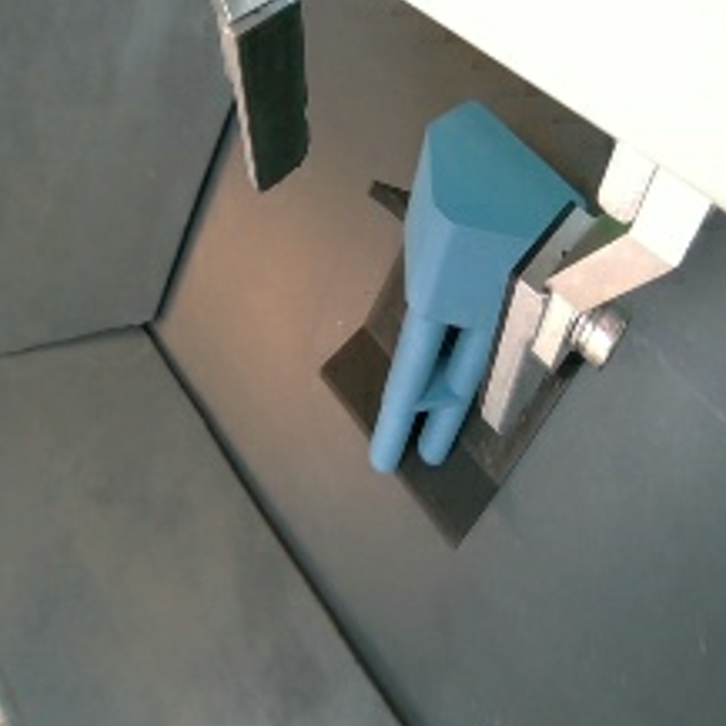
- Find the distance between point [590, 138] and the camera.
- 285 mm.
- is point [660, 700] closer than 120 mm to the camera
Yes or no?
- No.
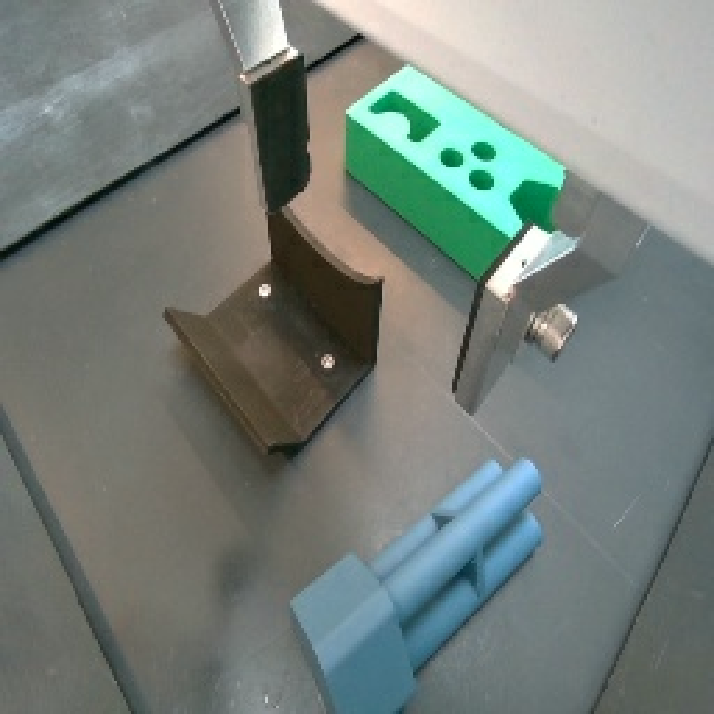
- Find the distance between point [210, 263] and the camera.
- 388 mm.
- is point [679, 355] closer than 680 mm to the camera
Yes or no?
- Yes.
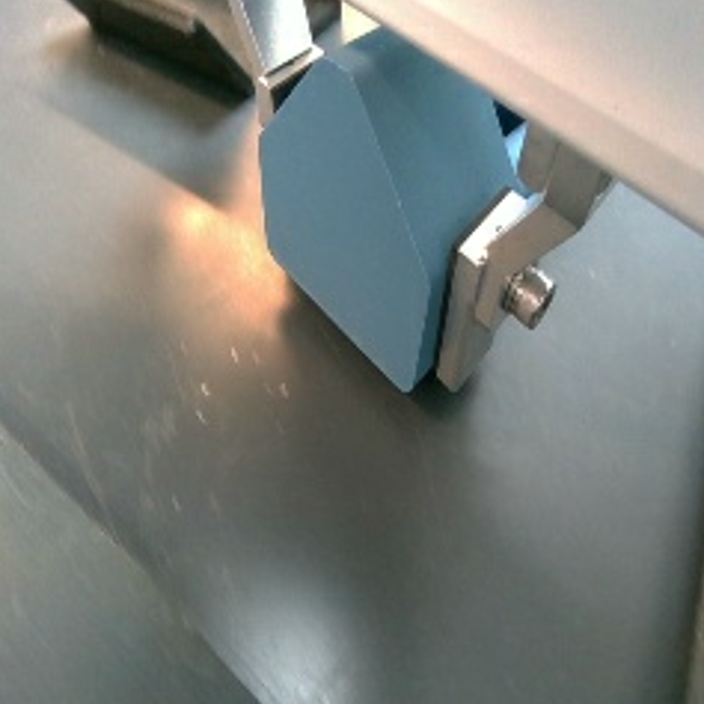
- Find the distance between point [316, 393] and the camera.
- 140 mm.
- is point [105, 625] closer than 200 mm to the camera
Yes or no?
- Yes.
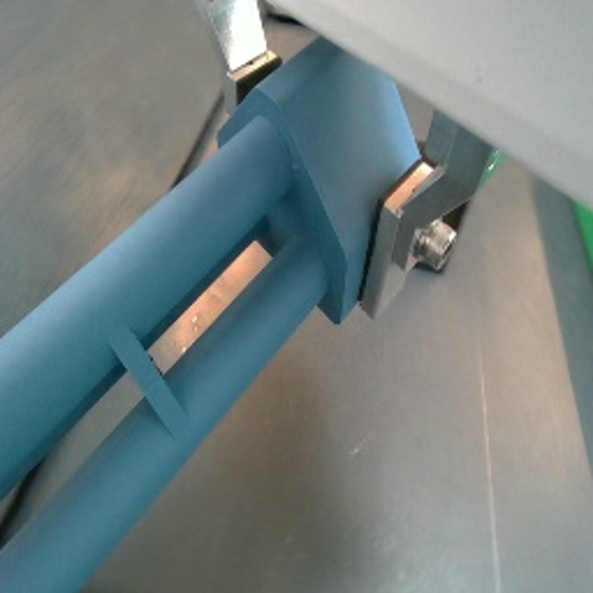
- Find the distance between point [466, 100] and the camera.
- 63 mm.
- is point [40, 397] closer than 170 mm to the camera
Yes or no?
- Yes.
